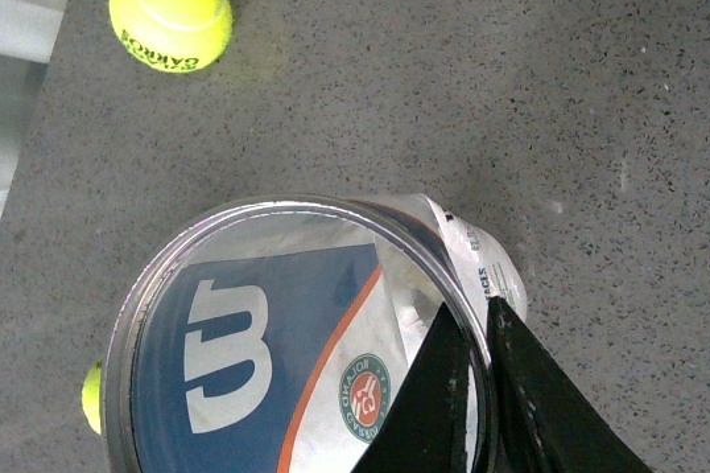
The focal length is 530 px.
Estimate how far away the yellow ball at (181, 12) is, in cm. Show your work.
Real size ≈ 6.9 cm
Opposite edges: (110, 12), (231, 12)
Size in pixels = 231 − 110 = 121 px
Depth = focal length × real size ÷ size in pixels = 530 × 6.9 ÷ 121 = 30.2 cm
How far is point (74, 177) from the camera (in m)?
0.410
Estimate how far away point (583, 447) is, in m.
0.065
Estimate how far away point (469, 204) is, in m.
0.306
